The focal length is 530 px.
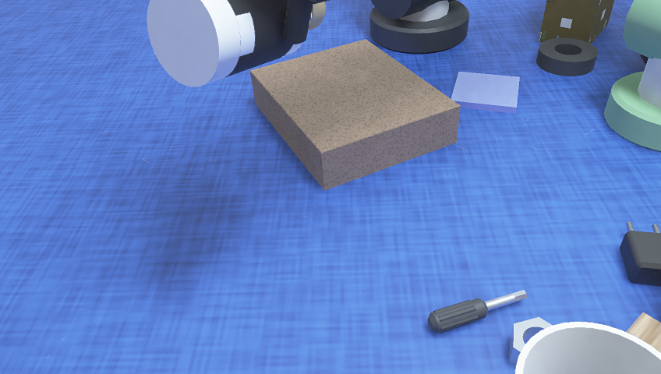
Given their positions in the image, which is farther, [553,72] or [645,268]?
[553,72]

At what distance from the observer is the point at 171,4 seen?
253mm

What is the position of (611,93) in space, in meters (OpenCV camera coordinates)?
(0.288, -0.096, 0.540)

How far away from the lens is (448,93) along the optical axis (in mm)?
620

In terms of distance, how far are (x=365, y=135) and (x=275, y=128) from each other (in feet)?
0.445

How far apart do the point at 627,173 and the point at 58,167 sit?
0.565 m

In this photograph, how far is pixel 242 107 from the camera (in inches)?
24.58

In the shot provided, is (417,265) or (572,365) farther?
(417,265)

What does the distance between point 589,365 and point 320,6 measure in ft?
0.816

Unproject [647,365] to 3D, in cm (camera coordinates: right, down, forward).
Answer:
(14.5, 8.2, 24.0)

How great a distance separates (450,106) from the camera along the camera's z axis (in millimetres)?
513

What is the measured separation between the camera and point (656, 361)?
23.6cm

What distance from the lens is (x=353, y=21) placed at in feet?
2.638

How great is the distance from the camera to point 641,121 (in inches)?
19.78

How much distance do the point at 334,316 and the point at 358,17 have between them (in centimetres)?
56.2

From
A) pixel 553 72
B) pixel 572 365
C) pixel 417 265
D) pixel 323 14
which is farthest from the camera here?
pixel 553 72

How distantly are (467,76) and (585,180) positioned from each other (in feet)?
0.681

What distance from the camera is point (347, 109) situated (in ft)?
1.704

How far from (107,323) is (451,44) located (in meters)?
0.539

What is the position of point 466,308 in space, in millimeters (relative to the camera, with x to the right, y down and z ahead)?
(94, 84, 363)

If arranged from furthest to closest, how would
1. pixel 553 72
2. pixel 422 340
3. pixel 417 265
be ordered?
pixel 553 72 > pixel 417 265 > pixel 422 340

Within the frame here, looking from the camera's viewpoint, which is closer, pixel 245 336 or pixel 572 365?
pixel 572 365

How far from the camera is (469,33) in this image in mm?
745
